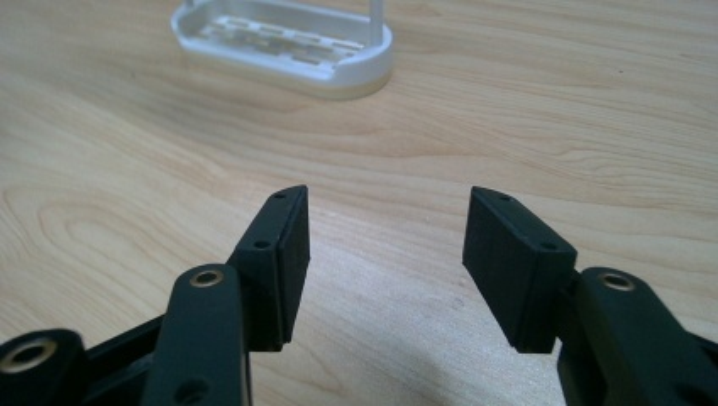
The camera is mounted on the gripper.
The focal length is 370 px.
[INFO] estimated depth of the spot at 559,119 (cm): 21.1
[INFO] depth at the spot at 441,325 (cm): 13.5
[INFO] the spot at 331,46 depth estimate (cm): 25.2
